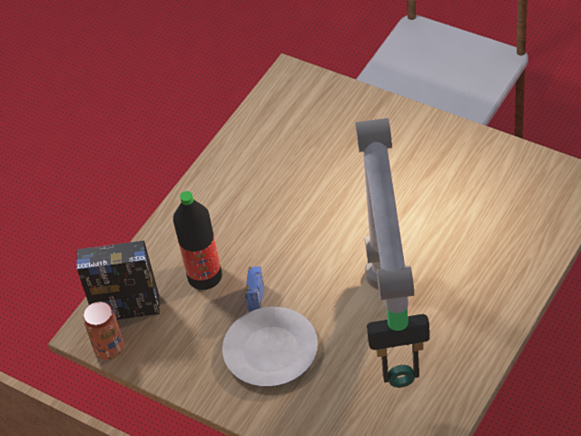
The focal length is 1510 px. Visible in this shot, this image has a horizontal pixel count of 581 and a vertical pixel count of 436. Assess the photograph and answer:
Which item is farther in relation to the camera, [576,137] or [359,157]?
[576,137]

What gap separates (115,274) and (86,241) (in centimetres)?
140.6

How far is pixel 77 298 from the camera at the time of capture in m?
4.824

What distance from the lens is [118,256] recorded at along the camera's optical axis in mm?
3571

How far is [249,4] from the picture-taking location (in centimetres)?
561.5

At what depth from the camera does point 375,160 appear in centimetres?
319.1

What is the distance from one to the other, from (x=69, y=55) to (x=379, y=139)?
8.464ft

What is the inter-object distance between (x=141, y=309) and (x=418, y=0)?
2.263m

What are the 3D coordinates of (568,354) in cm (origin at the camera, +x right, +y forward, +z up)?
(82.9, 451.1, -40.7)

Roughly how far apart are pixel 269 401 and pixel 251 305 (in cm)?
26.4

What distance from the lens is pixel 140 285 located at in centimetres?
362.9

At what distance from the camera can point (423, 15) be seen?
548.9cm

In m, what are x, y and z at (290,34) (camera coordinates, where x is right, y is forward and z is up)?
(-0.002, 5.496, 0.667)

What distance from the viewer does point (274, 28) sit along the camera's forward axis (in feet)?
18.117

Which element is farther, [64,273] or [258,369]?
[64,273]

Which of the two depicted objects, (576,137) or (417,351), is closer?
(417,351)

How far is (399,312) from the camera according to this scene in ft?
10.512
